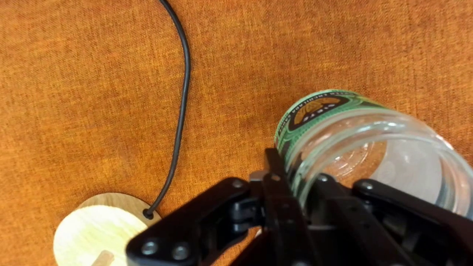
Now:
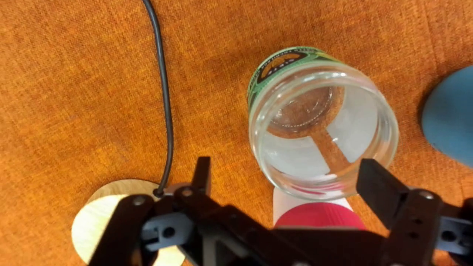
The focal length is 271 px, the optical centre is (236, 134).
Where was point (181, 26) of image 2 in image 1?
[209, 72]
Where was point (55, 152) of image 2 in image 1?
[65, 153]
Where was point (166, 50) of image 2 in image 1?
[191, 88]
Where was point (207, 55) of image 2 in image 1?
[224, 101]
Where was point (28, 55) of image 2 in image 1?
[70, 65]
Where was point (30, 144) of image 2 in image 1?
[45, 140]
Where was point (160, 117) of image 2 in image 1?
[169, 144]
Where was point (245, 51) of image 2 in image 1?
[257, 106]
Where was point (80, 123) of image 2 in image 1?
[96, 132]
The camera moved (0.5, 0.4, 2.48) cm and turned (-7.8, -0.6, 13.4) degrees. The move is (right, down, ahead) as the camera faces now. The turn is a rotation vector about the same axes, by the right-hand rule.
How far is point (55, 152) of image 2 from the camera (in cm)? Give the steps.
Match in image 1: (65, 153)
Lens distortion: small
Without the rotation = (65, 153) rotated by (7.8, 0.6, -13.4) degrees = (75, 155)
Disparity in x = 75 - 55 = 20 px
Pixels from centre = 75 - 236 = -161 px
Depth = (focal length * move right - pixels from centre * move ahead) / disparity = (271 * 0.5 - (-161) * 2.48) / 20 = (135.5 - (-399.28)) / 20 = 534.78 / 20 = 26.7 cm
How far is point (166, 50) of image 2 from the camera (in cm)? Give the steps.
Match in image 1: (191, 88)
Lens distortion: small
Without the rotation = (191, 88) rotated by (7.8, 0.6, -13.4) degrees = (178, 61)
Disparity in x = 178 - 166 = 12 px
Pixels from centre = 178 - 236 = -58 px
Depth = (focal length * move right - pixels from centre * move ahead) / disparity = (271 * 0.5 - (-58) * 2.48) / 12 = (135.5 - (-143.84)) / 12 = 279.34 / 12 = 23.3 cm
